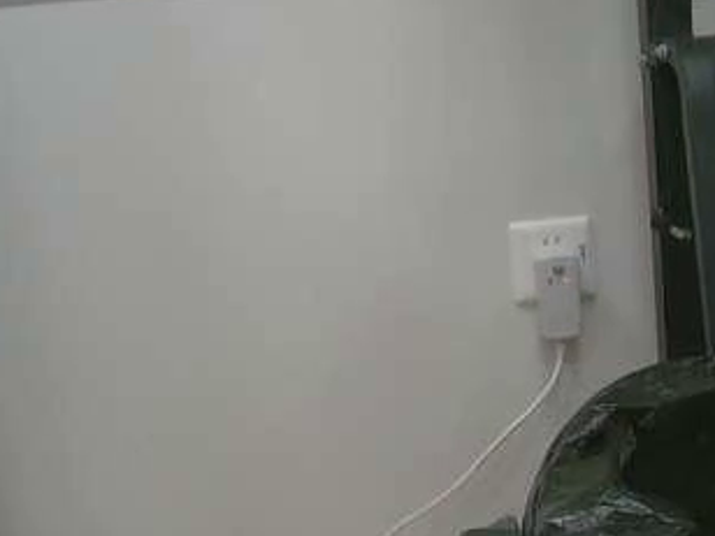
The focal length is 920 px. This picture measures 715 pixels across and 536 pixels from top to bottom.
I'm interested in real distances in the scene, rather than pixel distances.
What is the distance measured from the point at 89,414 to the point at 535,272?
0.48 m

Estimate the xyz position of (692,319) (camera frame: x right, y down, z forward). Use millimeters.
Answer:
(308, 47, 812)

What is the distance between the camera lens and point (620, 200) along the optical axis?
0.93 meters

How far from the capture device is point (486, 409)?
95.9 cm

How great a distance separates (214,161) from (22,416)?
33.1 cm

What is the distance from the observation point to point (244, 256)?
0.95 m

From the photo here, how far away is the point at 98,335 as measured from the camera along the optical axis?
0.97 m

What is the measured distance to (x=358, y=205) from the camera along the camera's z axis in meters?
0.94

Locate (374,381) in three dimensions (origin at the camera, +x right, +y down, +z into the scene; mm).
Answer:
(19, 120, 962)

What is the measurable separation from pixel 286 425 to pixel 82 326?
228mm

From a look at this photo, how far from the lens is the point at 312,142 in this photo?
0.94 m

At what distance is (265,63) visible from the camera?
92.8 centimetres

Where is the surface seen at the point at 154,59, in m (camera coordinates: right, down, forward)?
(-0.192, -0.199, 0.933)

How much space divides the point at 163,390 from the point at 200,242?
160mm

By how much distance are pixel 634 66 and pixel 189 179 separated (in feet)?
1.50

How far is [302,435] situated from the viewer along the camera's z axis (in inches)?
38.29

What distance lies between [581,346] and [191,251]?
16.20 inches

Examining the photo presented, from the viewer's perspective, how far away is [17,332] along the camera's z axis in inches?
38.34
